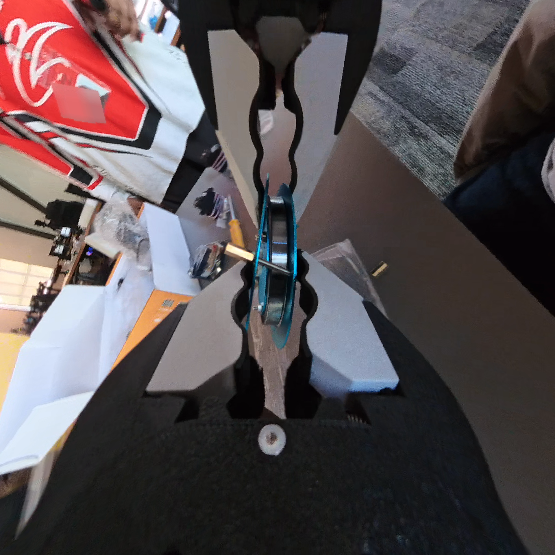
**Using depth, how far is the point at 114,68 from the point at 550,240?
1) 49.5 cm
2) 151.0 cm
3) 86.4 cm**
3

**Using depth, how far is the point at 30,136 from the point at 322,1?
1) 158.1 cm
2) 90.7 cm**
2

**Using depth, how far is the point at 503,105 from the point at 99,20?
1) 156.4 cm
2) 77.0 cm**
2

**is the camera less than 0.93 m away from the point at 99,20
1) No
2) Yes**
2

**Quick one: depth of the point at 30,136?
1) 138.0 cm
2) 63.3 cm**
2

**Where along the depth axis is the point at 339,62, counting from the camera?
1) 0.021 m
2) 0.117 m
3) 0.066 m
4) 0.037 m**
2

